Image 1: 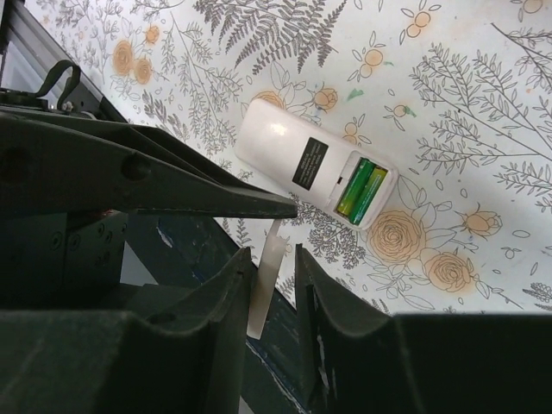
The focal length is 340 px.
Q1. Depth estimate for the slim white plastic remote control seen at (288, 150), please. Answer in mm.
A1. Approx. 261 millimeters.

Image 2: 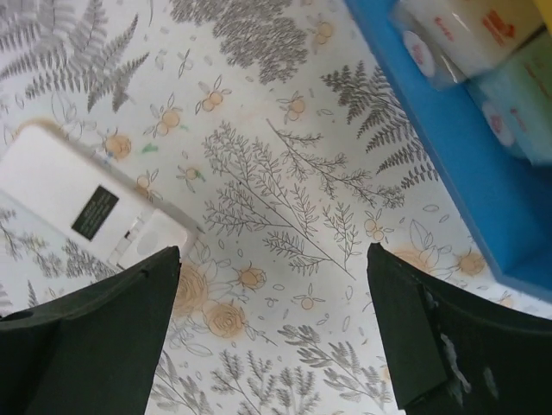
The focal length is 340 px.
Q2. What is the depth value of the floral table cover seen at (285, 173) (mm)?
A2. Approx. 255 millimeters.

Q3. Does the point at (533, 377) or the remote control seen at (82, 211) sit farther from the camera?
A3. The remote control seen at (82, 211).

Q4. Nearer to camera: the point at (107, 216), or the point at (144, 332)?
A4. The point at (144, 332).

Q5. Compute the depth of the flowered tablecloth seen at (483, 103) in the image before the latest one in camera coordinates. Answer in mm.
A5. Approx. 205 millimeters.

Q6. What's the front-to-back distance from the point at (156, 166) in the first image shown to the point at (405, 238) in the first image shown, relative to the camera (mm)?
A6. Approx. 133 millimeters.

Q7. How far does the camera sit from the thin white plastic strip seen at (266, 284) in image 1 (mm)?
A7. Approx. 137 millimeters.

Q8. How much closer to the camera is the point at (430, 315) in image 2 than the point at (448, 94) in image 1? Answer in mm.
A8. 126 millimeters.

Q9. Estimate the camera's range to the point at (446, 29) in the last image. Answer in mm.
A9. Approx. 196 millimeters.

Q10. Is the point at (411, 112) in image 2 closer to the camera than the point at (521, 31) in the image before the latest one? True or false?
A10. False.

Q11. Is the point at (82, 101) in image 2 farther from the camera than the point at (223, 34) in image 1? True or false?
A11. False.

